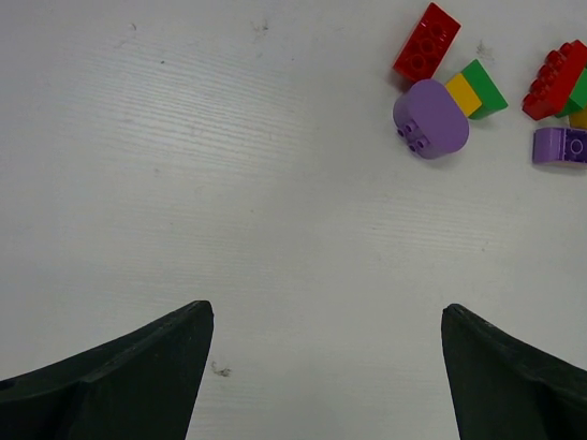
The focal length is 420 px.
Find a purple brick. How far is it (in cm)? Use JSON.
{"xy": [430, 120], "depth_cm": 32.8}
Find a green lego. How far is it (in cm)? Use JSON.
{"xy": [475, 74], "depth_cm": 33.6}
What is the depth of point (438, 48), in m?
0.340
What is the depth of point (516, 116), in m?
0.382
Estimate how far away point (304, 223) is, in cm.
34.0
